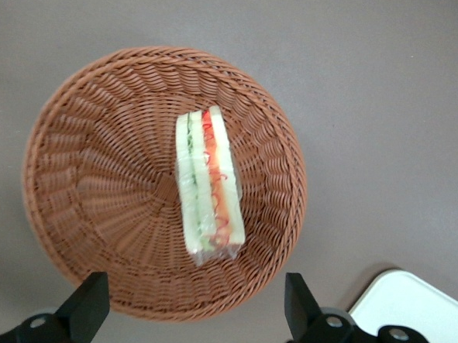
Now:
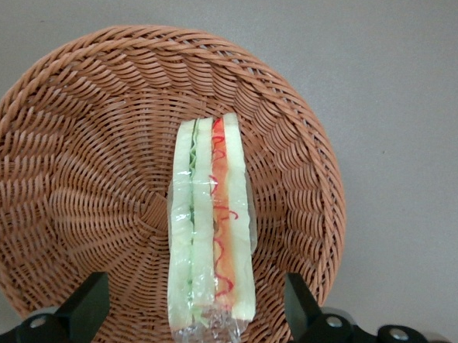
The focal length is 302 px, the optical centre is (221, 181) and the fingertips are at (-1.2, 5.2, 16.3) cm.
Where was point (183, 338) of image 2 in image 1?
[198, 256]
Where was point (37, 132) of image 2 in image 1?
[67, 134]
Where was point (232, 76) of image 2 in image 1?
[213, 78]
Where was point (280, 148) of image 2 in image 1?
[254, 129]
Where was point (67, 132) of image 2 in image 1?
[88, 132]
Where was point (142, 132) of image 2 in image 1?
[147, 126]
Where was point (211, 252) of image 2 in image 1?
[211, 202]
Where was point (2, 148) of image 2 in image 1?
[43, 148]
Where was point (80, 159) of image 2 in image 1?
[100, 153]
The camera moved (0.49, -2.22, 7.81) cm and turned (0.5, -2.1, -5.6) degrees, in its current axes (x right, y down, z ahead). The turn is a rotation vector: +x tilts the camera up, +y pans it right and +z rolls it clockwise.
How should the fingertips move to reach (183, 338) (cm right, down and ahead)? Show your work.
Same point in image 1: (198, 256)
Lens distortion: small
With the camera's turn undone = (198, 256) rotated by (-0.5, 2.1, 5.6) degrees = (202, 257)
Shift in y = 257 - 338 = -81 px
Pixels from centre = 257 - 181 = 76 px
Depth = (focal length × move down - pixels from centre × move ahead) / shift = (302 × (-2.22) - 76 × 7.81) / (-81) = (-670.44 - 593.56) / (-81) = -1264 / (-81) = 15.6 cm
Right of the camera = (x - centre x) × depth / focal length = (183 - 221) × 15.6 / 302 = -2.0 cm
Down from the camera = (y - centre y) × depth / focal length = (338 - 181) × 15.6 / 302 = 8.1 cm
From the fingertips = (right, down, depth) - fingertips = (-2.0, 8.1, 15.6) - (-1.2, 5.2, 16.3) = (-0.8, 2.9, -0.7) cm
Between the fingers? no
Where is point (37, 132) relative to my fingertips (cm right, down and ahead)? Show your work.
Same point in image 1: (67, 134)
Lens distortion: small
With the camera's turn undone = (67, 134) rotated by (-0.5, 2.1, 5.6) degrees = (86, 124)
Shift in x = 86 - 37 = 49 px
Pixels from centre = 86 - 221 = -135 px
Depth = (focal length × move right - pixels from centre × move ahead) / shift = (302 × 0.49 - (-135) × 7.81) / 49 = (147.98 - (-1054.35)) / 49 = 1202.33 / 49 = 24.5 cm
Right of the camera ≈ -15.1 cm
Down from the camera ≈ -4.0 cm
From the fingertips = (right, down, depth) - fingertips = (-15.1, -4.0, 24.5) - (-1.2, 5.2, 16.3) = (-13.9, -9.2, 8.2) cm
Between the fingers? no
